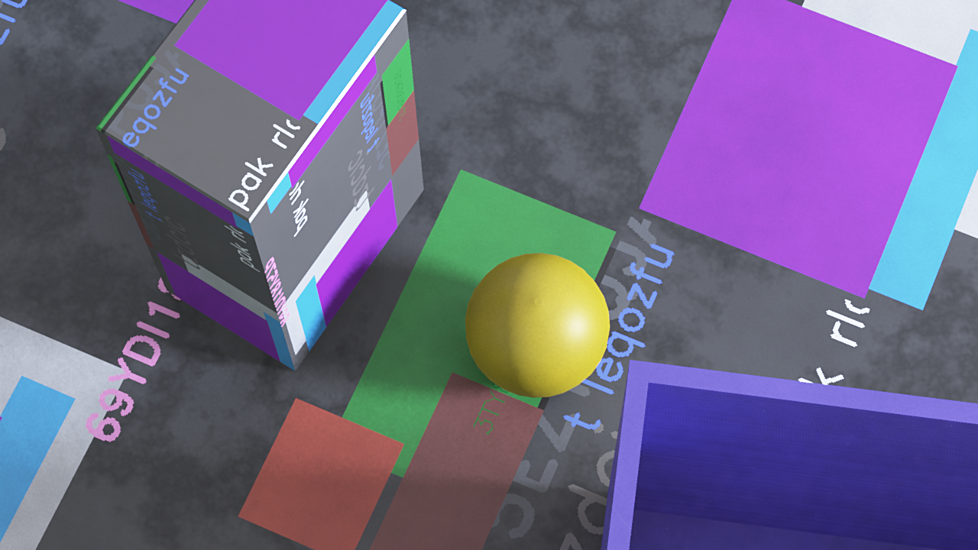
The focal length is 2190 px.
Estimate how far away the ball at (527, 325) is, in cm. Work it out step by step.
Physical span ≈ 5.5 cm
Endpoints: (466, 330), (608, 320)
Apparent span = sqrt((608 - 466)^2 + (330 - 320)^2) = 142 px
Distance = focal length * physical span / apparent span = 2190 * 5.5 / 142 = 84.8 cm
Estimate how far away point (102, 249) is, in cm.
90.5
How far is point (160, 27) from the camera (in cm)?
94.0
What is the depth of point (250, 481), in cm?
87.1
